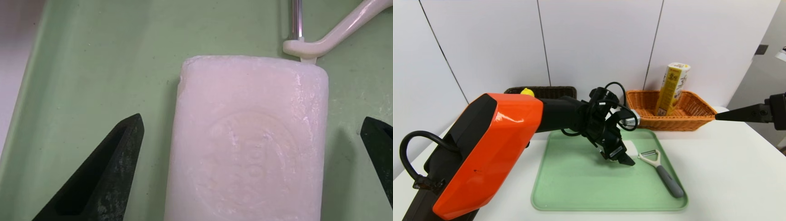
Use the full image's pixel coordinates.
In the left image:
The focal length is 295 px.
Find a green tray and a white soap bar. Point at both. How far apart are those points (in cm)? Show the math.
Green tray: pixel (99, 59), depth ≈ 14.0 cm
White soap bar: pixel (246, 168), depth ≈ 10.9 cm
Gap across the image ≈ 8.4 cm
Depth gap = 14.0 − 10.9 = 3.1 cm
Distance = √(gap across the image² + depth gap²) = √(8.4² + 3.1²) = 9.0 cm
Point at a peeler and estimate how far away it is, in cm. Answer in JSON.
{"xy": [351, 18], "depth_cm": 13.2}
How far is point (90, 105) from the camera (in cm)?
13.9
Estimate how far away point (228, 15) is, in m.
0.142
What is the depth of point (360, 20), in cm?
13.2
